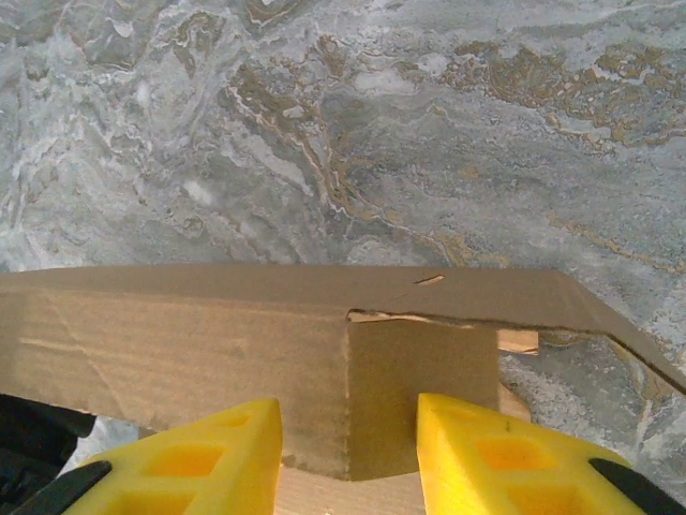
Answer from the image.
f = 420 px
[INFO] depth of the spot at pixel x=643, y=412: 7.1 inches
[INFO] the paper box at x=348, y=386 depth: 3.6 inches
